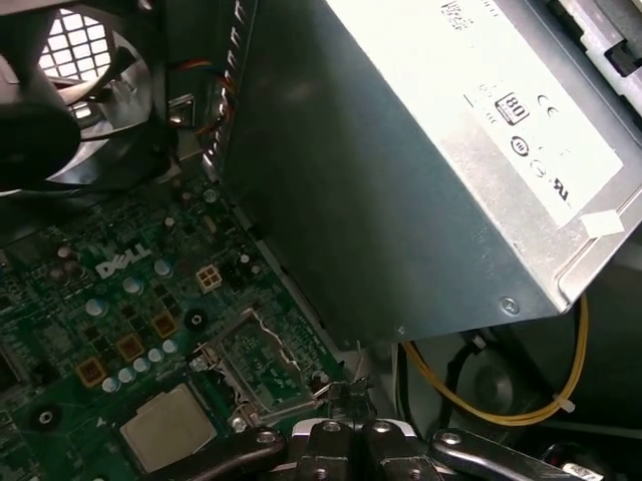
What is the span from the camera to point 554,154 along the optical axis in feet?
0.387

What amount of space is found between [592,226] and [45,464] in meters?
0.225

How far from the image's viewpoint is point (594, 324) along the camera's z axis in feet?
0.683

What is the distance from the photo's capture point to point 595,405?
22.7 cm

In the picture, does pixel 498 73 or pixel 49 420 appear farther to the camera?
pixel 49 420

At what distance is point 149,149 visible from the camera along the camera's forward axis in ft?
0.513

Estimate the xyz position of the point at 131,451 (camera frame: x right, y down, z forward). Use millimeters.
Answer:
(-83, 92, 175)

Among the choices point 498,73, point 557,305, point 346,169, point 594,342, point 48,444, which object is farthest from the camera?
point 594,342

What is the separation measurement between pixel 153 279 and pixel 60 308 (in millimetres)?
43

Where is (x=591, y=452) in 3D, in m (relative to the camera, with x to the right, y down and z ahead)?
(0.137, 0.104, 0.198)

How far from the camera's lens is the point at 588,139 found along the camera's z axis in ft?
0.411

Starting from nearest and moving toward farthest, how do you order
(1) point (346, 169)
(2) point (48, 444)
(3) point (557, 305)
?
(3) point (557, 305) → (1) point (346, 169) → (2) point (48, 444)

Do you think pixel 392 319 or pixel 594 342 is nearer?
pixel 392 319

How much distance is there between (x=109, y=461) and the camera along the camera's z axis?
0.175 metres

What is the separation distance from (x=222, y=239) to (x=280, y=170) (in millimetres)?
64

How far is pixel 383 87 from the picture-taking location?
109 mm

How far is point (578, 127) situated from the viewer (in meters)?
0.125

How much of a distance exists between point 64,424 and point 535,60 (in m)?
0.235

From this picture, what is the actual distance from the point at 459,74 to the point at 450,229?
1.80 inches

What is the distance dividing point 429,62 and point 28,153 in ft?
0.391

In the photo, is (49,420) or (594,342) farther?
(594,342)

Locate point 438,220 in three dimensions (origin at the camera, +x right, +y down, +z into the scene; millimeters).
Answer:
(35, -7, 118)

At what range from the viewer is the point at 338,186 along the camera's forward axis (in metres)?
0.152
